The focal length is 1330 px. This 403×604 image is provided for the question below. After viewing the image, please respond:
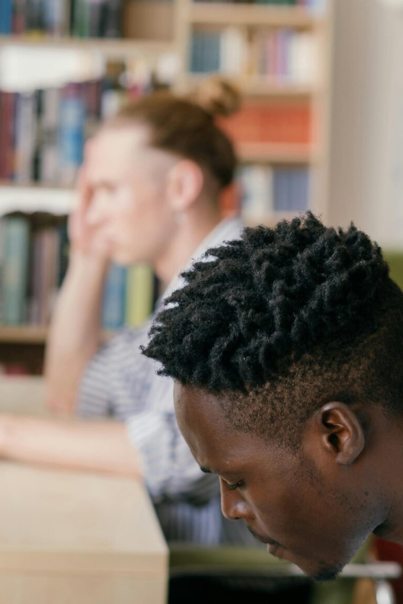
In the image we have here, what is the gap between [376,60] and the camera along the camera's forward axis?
6554 mm

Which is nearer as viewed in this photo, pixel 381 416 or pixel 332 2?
pixel 381 416

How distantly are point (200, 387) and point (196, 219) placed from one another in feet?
3.92

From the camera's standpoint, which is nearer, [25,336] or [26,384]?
[26,384]

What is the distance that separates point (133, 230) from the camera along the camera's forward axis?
214cm

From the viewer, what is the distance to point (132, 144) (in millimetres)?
2134

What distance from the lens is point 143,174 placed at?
2117 mm

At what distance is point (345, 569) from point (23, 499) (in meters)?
0.50

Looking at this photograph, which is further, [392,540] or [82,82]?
[82,82]

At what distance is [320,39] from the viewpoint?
20.0 ft

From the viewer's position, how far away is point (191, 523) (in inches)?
82.7

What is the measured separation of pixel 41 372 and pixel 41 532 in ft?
6.64

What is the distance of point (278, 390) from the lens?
0.90m

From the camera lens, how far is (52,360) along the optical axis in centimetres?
247

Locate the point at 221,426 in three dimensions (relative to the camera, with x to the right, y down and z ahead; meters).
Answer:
(0.01, 0.09, 0.92)

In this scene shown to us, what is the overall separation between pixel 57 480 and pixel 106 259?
77cm

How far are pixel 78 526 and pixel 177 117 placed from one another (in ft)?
2.59

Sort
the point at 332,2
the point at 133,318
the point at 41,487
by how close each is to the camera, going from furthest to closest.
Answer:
the point at 332,2
the point at 133,318
the point at 41,487

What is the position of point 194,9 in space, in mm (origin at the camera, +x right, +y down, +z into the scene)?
(-32, -1283, 5949)

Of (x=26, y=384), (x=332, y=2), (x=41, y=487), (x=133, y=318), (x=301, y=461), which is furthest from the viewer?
(x=332, y=2)

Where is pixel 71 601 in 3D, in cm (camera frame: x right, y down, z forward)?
(-15, 34, 150)

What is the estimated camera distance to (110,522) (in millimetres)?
1620

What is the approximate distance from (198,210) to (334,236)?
3.79 feet
